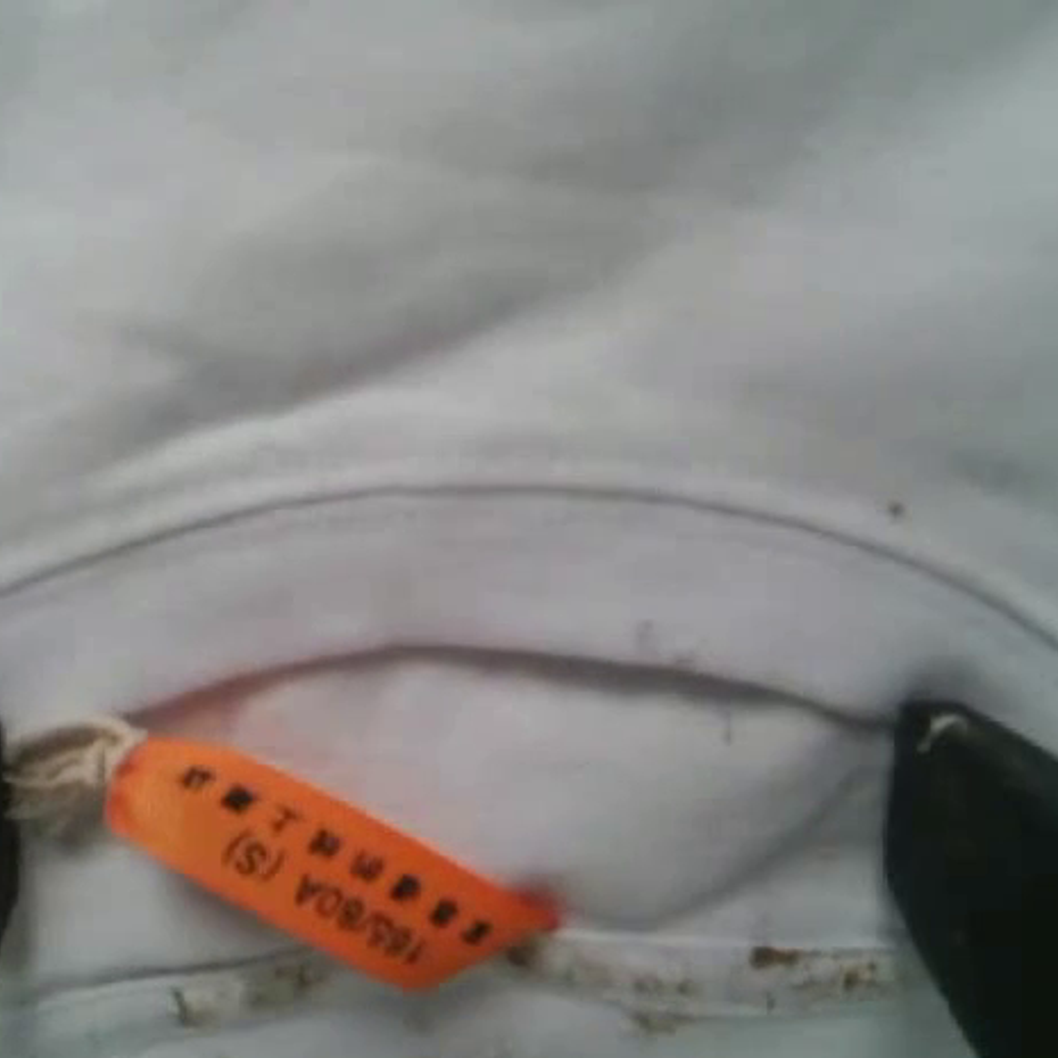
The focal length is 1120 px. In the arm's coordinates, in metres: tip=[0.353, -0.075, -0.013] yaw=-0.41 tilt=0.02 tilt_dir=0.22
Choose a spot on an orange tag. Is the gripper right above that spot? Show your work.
Orange tag: at (315, 861)
Where the gripper would land: (449, 787)
Gap right in the picture: about -0.014 m
Gap up in the picture: about -0.001 m
Picture right, in the arm's axes = (cos(yaw), sin(yaw)) = (cos(-0.41), sin(-0.41)) = (0.917, -0.399)
Picture up, in the arm's axes = (-sin(yaw), cos(yaw)) = (0.399, 0.917)
Move = gap right * picture right + gap up * picture up = -0.014 * (0.917, -0.399) + (-0.001) * (0.399, 0.917) = (-0.013, 0.005) m
Target = tip + move = (0.353, -0.075) + (-0.013, 0.005) = (0.340, -0.070) m
Length of the move = sqrt((-0.013)^2 + 0.005^2) = 0.014 m
Lined up (within 0.02 m)? 0.014 < 0.02, so yes
